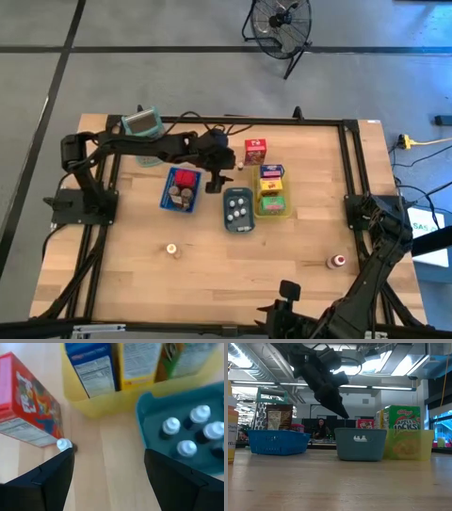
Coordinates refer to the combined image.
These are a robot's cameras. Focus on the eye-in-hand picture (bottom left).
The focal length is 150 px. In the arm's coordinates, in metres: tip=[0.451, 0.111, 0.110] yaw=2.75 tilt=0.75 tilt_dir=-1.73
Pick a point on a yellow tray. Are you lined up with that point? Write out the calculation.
Yellow tray: at (98, 406)
Going straight down, the gripper lands at: (120, 470)
Error right in the picture ≈ -0.021 m
Error up in the picture ≈ 0.082 m
Picture right, in the arm's axes = (cos(yaw), sin(yaw)) = (cos(2.75), sin(2.75)) = (-0.924, 0.382)
Picture up, in the arm's axes = (-sin(yaw), cos(yaw)) = (-0.382, -0.924)
Move = error right × picture right + error up × picture up = -0.021 × (-0.924, 0.382) + 0.082 × (-0.382, -0.924) = (-0.012, -0.084) m
Goal = tip + move = (0.451, 0.111) + (-0.012, -0.084) = (0.439, 0.027) m
Length of the move = √((-0.012)² + (-0.084)²) = 0.085 m
Lined up (within 0.02 m)? 0.085 ≥ 0.02, so no
